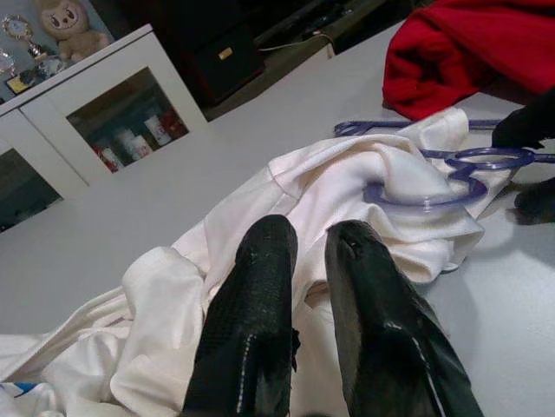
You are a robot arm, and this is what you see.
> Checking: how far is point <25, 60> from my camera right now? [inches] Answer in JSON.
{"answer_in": 42}
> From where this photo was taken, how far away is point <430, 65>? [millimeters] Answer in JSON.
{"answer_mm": 347}
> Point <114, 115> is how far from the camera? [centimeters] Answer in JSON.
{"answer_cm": 100}
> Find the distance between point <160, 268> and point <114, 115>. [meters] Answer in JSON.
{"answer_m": 0.95}
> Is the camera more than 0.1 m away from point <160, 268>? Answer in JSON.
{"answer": true}
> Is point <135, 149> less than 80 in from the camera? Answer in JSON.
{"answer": true}
